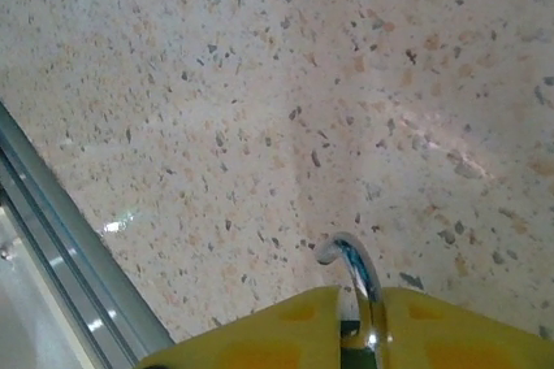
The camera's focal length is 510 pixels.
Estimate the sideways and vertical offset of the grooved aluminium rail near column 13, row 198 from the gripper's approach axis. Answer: 21.1 centimetres to the left; 10.6 centimetres down
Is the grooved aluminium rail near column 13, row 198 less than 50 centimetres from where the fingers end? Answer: yes
